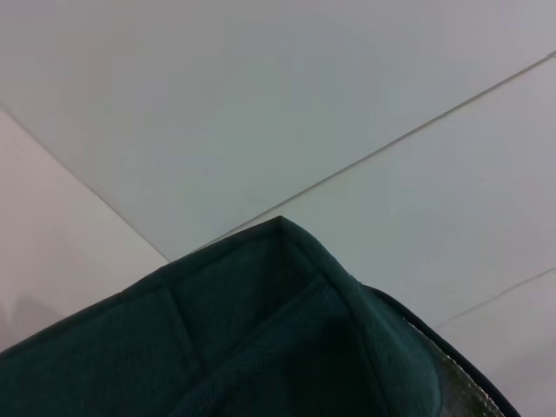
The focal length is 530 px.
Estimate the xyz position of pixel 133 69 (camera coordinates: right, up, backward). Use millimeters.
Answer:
(-105, 107, -401)

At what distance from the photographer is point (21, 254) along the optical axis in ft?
1.087

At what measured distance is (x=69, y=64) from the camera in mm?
386

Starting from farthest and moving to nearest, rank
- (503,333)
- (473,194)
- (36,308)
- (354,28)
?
(503,333) → (473,194) → (354,28) → (36,308)

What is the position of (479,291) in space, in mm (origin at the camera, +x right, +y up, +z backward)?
(280, -109, -719)

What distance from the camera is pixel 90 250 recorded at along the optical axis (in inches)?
16.33

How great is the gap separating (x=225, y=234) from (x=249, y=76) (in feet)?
0.575

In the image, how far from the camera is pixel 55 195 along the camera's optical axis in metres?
0.407

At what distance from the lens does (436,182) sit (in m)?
0.561

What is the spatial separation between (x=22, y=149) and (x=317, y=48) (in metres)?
0.239

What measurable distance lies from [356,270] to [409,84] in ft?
0.789

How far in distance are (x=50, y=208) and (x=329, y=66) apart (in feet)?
0.807

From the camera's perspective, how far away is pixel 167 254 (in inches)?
21.23

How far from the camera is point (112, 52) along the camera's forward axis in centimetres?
38.8

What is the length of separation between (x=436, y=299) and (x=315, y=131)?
345 mm

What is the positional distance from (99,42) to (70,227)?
5.45 inches

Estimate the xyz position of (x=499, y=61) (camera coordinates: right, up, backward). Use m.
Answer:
(0.204, 0.134, -0.480)

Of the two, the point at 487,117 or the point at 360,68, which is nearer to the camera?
the point at 360,68

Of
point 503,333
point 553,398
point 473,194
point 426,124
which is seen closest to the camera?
point 426,124

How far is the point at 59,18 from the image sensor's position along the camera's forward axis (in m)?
0.364

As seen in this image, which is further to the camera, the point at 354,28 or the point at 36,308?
the point at 354,28

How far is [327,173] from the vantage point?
1.695 feet

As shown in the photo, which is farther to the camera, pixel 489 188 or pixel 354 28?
pixel 489 188
